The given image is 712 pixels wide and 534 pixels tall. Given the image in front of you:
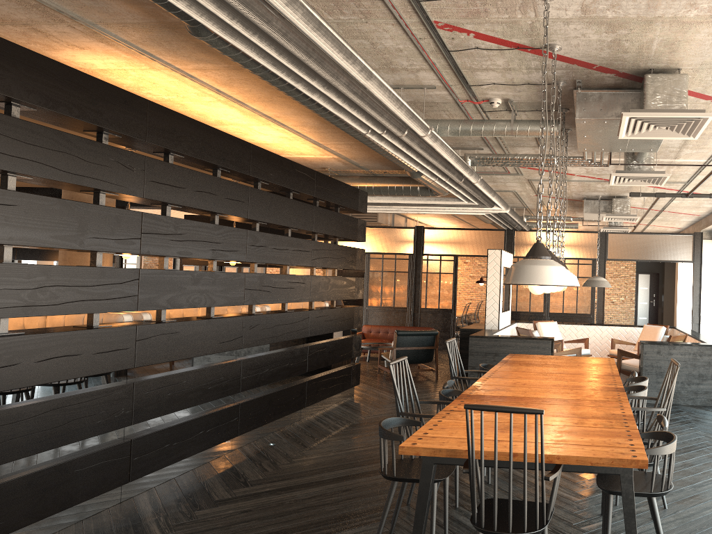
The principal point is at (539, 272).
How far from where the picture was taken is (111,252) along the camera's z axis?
3.79 m

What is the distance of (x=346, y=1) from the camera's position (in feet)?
10.5

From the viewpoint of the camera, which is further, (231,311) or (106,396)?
(231,311)

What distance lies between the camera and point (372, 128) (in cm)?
459

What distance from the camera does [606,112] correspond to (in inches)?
177

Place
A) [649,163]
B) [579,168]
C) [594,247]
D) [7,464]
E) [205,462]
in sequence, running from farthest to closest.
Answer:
[594,247]
[579,168]
[649,163]
[205,462]
[7,464]

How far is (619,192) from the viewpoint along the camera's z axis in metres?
9.35

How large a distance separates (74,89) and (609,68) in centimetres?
332

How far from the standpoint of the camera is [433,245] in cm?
1246

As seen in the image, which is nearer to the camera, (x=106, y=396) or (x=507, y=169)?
(x=106, y=396)

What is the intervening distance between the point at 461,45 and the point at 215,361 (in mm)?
3322

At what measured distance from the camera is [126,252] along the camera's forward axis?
12.5ft

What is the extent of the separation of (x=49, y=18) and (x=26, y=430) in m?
2.46

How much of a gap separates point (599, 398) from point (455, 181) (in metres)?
3.51

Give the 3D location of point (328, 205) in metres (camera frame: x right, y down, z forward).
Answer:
(-2.59, -0.83, 7.10)

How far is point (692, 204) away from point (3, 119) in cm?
924

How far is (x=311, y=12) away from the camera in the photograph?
103 inches

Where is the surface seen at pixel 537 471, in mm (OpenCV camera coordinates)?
(-7, 866, 2519)

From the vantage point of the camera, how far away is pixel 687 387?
7.81 metres

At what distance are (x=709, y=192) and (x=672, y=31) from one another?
5.93m

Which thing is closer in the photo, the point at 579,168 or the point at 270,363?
the point at 270,363

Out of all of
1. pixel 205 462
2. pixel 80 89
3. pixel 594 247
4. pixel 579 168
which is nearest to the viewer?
pixel 80 89

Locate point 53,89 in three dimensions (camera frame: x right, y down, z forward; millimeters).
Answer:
(-2750, -1038, 3272)
